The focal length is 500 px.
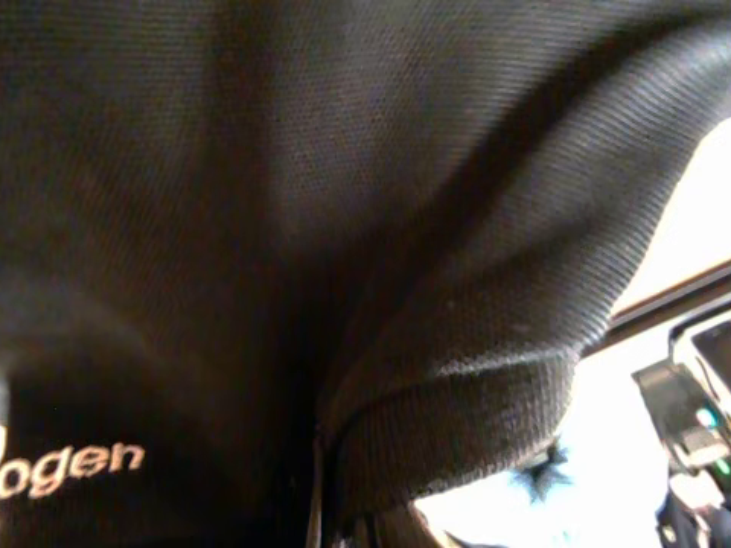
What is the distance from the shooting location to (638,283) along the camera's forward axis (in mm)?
282

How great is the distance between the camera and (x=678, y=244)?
0.260 meters

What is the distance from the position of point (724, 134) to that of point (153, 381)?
8.95 inches

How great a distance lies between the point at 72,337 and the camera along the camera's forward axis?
0.482ft

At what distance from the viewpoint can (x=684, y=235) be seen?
0.255 metres

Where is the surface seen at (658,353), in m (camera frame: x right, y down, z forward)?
(0.187, 0.051, 0.325)

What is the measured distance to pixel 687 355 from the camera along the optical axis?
321 millimetres

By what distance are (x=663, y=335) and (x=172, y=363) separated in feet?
0.942

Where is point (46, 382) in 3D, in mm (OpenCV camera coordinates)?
(-100, 34, 149)

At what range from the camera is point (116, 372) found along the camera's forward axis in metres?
0.150

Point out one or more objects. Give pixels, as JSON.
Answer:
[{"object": "black fabric", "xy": [306, 198]}]

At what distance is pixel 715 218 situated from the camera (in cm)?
24.9

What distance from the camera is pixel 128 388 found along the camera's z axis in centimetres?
15.0
